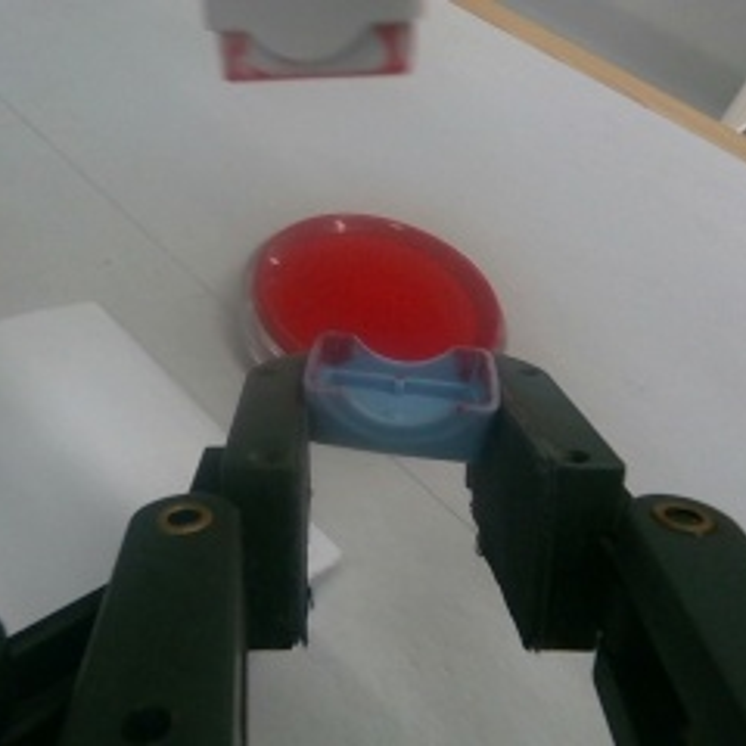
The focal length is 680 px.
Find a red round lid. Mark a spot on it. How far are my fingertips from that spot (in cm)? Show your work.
Where the fingertips would meet: pixel (385, 411), depth: about 11.2 cm
Red round lid: pixel (359, 275), depth: about 20.6 cm
Forward = object depth - fingertip depth = 20.6 - 11.2 = 9.4 cm
Right of the fingertips: about 0.0 cm
Down from the fingertips: about -3.6 cm
Distance = sqrt(forward^2 + right^2 + down^2) = sqrt(9.4^2 + 0.0^2 + (-3.6)^2) = 10.1 cm
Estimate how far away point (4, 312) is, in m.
0.186
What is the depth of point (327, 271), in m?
0.204
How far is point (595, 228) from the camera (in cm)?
27.6
